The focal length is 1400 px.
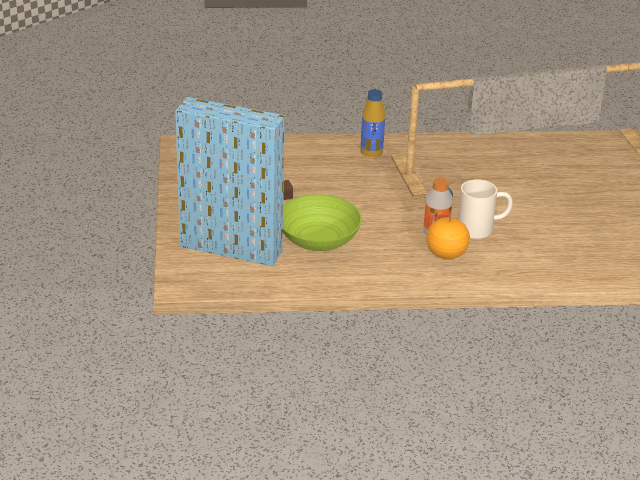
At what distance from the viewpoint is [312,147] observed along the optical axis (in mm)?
2999

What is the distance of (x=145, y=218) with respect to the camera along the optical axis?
419.6 cm

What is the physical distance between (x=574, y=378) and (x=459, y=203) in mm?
1081

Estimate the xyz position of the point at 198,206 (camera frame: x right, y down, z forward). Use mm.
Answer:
(-226, -62, 2616)

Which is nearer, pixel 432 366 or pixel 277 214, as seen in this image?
pixel 277 214

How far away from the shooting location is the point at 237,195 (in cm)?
257.4

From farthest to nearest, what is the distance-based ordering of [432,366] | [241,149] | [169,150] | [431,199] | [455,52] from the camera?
[455,52] → [432,366] → [169,150] → [431,199] → [241,149]

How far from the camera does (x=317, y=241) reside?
262.3cm

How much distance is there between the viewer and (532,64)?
508.1cm

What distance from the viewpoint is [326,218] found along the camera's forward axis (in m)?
2.755

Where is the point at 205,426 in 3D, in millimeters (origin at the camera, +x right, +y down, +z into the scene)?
(-282, 459, 3458)

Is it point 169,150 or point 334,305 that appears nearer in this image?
point 334,305

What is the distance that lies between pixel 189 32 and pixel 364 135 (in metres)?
2.393

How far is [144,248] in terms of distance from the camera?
4.069 metres

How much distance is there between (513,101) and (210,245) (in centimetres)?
69.5

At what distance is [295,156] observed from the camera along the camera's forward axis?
2.967 metres

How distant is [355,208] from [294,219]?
0.122 metres

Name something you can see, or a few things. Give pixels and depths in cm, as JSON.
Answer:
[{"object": "box", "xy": [230, 180], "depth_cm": 256.0}]
